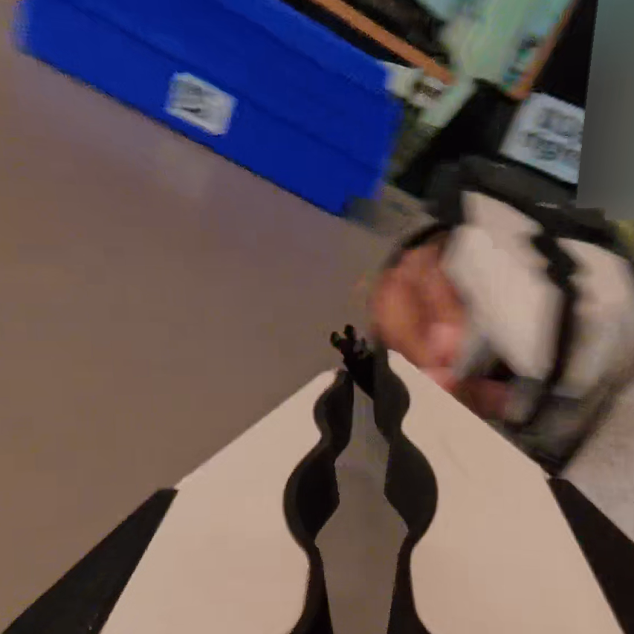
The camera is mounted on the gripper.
The actual distance between the surface at 415,157 and the surface at 100,127 is close to 2.161 metres.
From the viewpoint of this photo, the surface at 505,170 is 0.263 metres away.
Measured from the camera, the surface at 100,127 is 0.461 metres away.
The surface at 279,101 lies at roughly 0.505 metres from the camera.
